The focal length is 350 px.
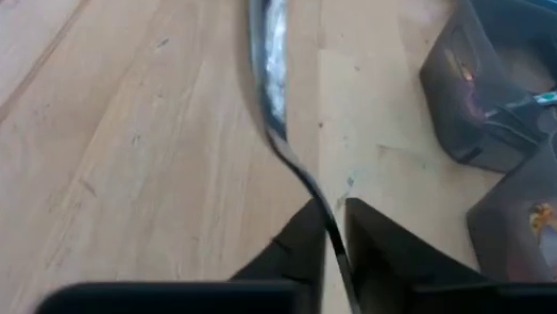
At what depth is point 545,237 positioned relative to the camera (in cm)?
17.0

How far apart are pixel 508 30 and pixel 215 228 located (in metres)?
0.34

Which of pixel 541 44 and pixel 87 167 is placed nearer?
pixel 87 167

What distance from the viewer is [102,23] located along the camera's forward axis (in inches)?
10.36

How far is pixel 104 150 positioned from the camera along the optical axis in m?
0.21

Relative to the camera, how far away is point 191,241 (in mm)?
188

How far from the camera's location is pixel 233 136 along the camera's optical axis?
23.3 cm

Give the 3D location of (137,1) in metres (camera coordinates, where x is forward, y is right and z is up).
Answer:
(0.288, -0.116, 0.128)

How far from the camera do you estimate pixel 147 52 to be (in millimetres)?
258

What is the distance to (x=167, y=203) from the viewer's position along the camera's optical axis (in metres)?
0.20

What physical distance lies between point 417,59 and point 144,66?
257mm

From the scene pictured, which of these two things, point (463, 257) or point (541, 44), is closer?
point (463, 257)

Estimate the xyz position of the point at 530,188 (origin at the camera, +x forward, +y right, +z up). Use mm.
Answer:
(184, 142, -18)

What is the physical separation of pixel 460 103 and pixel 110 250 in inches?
9.85

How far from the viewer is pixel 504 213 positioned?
0.20 metres

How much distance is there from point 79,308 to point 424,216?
0.23 metres
